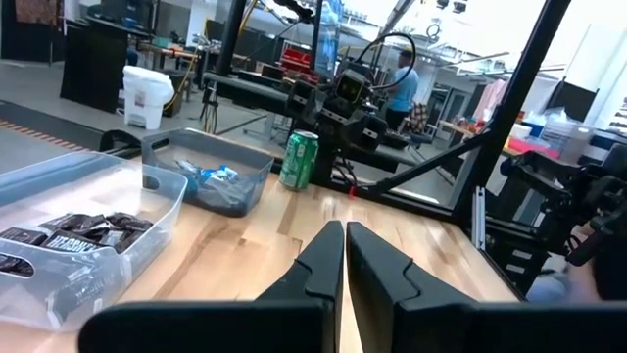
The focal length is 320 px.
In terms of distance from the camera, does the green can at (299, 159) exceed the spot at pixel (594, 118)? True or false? false
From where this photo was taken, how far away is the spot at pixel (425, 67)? 4204mm
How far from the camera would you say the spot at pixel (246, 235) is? 465mm
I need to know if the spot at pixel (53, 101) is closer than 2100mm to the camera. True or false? false
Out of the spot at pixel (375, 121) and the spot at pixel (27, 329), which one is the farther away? the spot at pixel (375, 121)
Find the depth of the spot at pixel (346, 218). 627mm
